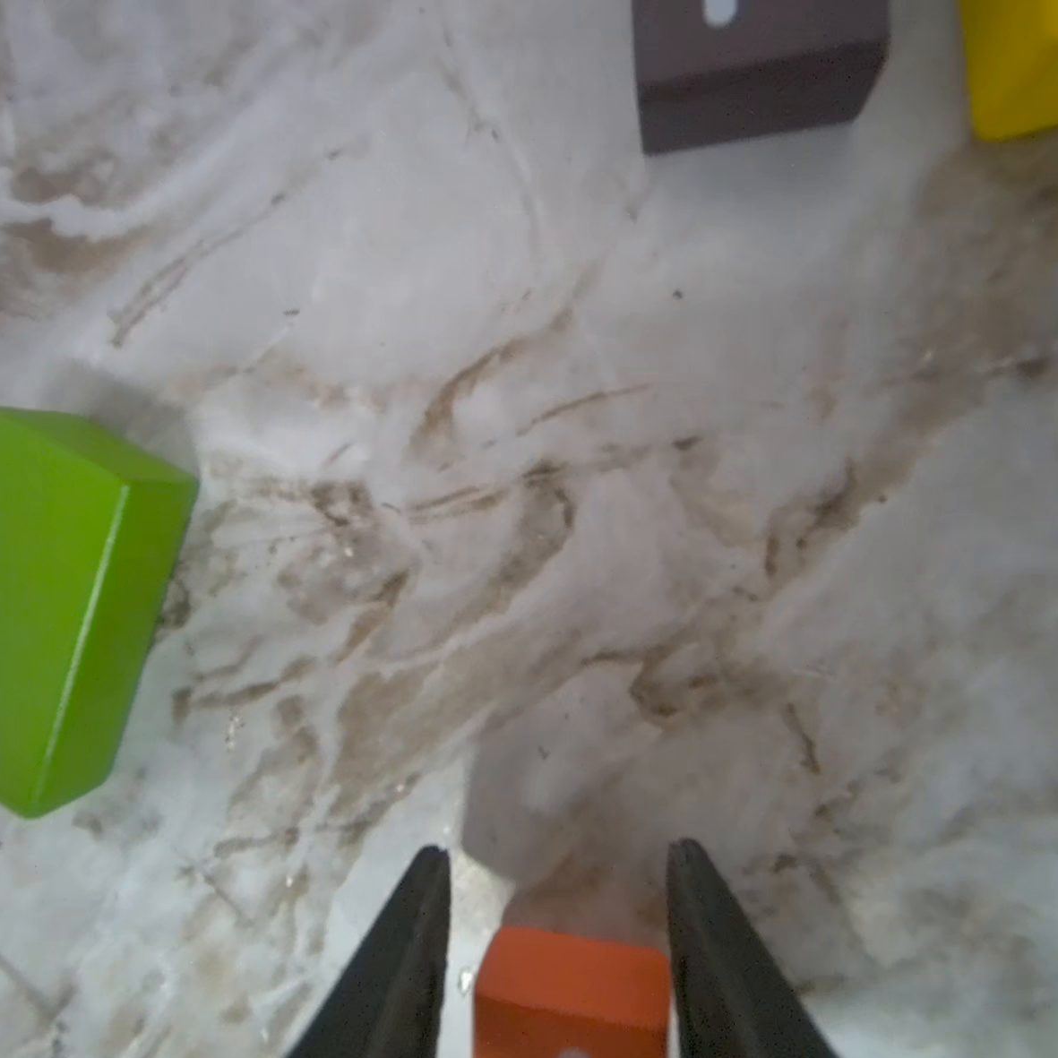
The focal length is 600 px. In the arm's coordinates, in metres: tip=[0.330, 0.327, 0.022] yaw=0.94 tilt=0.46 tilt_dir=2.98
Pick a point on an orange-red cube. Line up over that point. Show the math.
Orange-red cube: pixel (571, 998)
Where the gripper would land: (571, 859)
Offset right in the picture ~ 0.005 m
Offset up in the picture ~ -0.006 m
Picture right, in the arm's axes = (cos(yaw), sin(yaw)) = (cos(0.94), sin(0.94)) = (0.590, 0.808)
Picture up, in the arm's axes = (-sin(yaw), cos(yaw)) = (-0.808, 0.590)
Move = offset right * picture right + offset up * picture up = 0.005 * (0.590, 0.808) + (-0.006) * (-0.808, 0.590) = (0.008, 0.001) m
Target = tip + move = (0.330, 0.327) + (0.008, 0.001) = (0.338, 0.328) m
Length of the move = sqrt(0.008**2 + 0.001**2) = 0.008 m
Lined up before moving (within 0.02 m)? 0.008 < 0.02, so yes
